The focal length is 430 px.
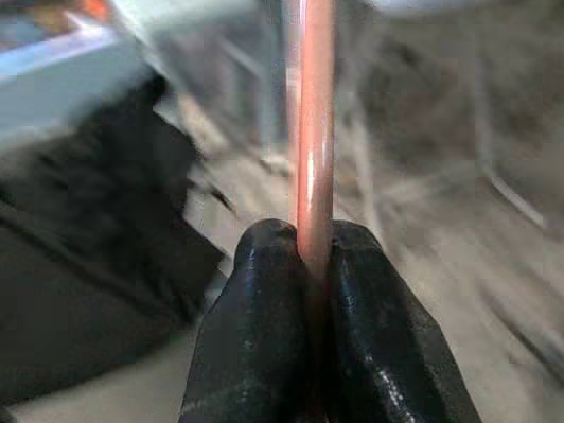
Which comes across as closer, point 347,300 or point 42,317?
point 347,300

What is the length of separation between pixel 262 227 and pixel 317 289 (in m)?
0.016

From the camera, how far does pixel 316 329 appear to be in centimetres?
7.5

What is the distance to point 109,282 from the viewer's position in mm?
310

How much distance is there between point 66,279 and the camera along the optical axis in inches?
12.33

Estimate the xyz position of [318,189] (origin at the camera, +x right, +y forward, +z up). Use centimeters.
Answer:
(0.7, 7.8, 0.4)

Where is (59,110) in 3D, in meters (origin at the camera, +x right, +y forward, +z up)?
(-0.269, 0.518, 0.122)

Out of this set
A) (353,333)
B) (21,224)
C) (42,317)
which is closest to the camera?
(353,333)

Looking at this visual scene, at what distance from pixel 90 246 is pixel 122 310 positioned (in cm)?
6.7

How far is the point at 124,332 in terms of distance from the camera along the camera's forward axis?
0.293m

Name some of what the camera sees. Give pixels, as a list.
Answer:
- hanger [314, 115]

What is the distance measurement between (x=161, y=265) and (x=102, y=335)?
0.212 ft

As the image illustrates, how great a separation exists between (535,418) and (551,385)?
0.251 feet

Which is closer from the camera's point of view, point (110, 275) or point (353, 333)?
point (353, 333)

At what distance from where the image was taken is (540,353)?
2.903 ft

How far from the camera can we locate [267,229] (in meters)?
0.080

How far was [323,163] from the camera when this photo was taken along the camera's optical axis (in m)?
0.080

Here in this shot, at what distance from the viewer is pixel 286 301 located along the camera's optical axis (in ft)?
0.209
